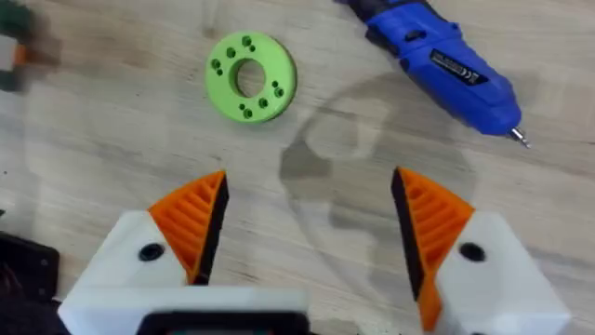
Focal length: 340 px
Prompt: Give me the range from the camera to pixel (406, 301). Answer in cm. Round it.
Response: 37 cm or so.

Prompt: Report the depth value at pixel (211, 166). Answer in cm. Round it.
Response: Roughly 38 cm.

Prompt: Tell me if the blue screwdriver @ (442, 65) is nearer to the camera than 13 cm.
Response: No

Prompt: what is distance between the blue screwdriver @ (442, 65) and pixel (278, 225)
Answer in cm. Round it.
Response: About 23 cm, straight-line.

Prompt: Judging from the image, how far is pixel (112, 68) from pixel (88, 155), in cm? Round it.
Response: Around 11 cm.

Prompt: At what distance from the camera does pixel (278, 225) appear, in cm? Round it.
Response: Roughly 37 cm.

